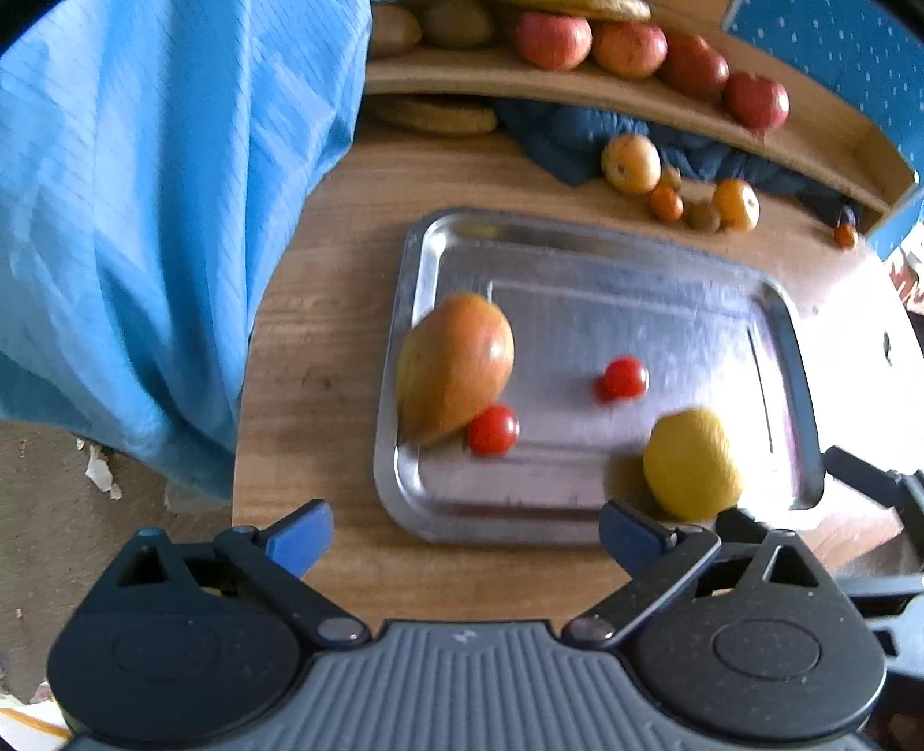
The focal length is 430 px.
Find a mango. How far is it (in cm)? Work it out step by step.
Location: (454, 367)
Edge pixels: (396, 411), (507, 320)
Span in pixels = √((507 - 396)² + (411 - 320)²) = 144 px
Physical span ≈ 6.7 cm
Distance = focal length × physical span / span in pixels = 430 × 6.7 / 144 = 20.0 cm
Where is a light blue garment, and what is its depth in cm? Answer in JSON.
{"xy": [145, 231], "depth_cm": 15.9}
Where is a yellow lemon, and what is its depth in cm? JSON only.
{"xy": [692, 464], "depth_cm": 18.0}
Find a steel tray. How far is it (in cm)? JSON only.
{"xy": [606, 278], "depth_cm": 27.1}
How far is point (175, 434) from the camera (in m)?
0.254
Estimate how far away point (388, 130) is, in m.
0.311
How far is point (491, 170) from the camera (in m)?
0.303
